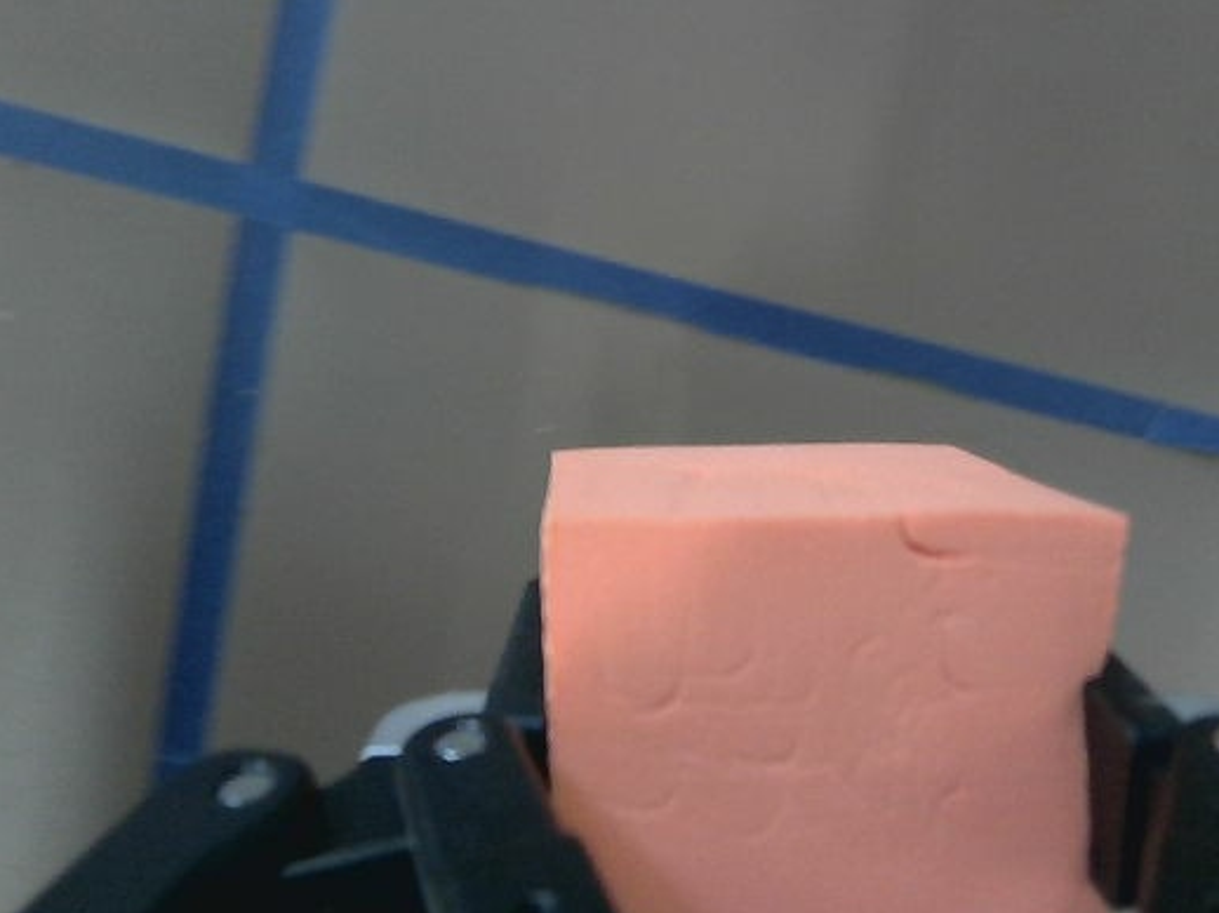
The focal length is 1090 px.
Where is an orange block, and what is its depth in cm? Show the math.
Location: (820, 652)
Edge pixels: (547, 690), (1078, 690)
Span in pixels = 1078 − 547 = 531 px
True span ≈ 5.9 cm
Distance = focal length × true span ÷ span in pixels = 1090 × 5.9 ÷ 531 = 12.1 cm
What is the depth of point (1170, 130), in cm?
25.2
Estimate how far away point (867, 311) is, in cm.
24.4
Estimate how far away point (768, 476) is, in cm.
13.8
